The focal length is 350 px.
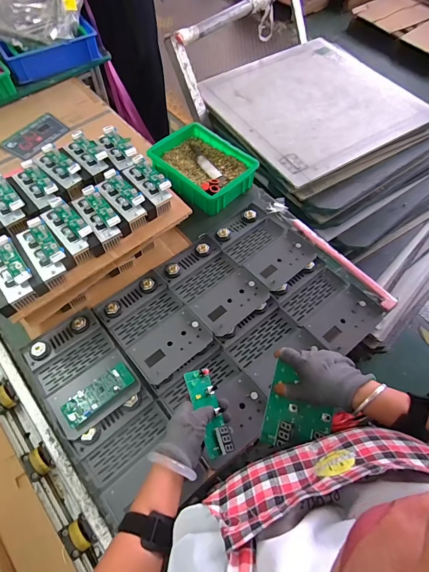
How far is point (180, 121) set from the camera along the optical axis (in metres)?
2.311

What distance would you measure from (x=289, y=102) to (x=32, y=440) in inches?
47.49

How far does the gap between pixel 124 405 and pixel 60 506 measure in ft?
0.691

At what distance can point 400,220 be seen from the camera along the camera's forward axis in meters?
1.247

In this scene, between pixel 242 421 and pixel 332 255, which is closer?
pixel 242 421

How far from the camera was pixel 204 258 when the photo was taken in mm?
799

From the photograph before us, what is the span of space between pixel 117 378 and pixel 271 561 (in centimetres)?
44.8

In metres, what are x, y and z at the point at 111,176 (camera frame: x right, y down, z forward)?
(-0.213, -0.228, 0.721)

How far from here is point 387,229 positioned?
48.22 inches

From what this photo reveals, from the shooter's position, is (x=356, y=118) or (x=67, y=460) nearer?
(x=67, y=460)

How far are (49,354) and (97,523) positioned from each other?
0.309m

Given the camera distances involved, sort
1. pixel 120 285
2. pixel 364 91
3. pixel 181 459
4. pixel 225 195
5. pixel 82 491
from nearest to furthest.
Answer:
pixel 181 459
pixel 82 491
pixel 120 285
pixel 225 195
pixel 364 91

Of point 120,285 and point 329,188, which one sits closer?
point 120,285

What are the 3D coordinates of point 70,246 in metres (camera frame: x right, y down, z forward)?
(-0.267, -0.073, 0.641)

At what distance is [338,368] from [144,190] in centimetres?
49.9

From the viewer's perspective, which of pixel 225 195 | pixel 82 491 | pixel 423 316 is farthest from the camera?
pixel 423 316

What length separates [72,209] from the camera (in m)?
0.676

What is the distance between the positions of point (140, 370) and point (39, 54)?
3.595 ft

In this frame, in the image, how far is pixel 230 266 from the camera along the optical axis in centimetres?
78.8

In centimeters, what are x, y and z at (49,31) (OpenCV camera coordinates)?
(-51.9, -80.0, 109.0)

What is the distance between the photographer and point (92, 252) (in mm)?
669

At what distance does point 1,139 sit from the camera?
3.488 ft

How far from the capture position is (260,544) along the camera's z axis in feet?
0.826
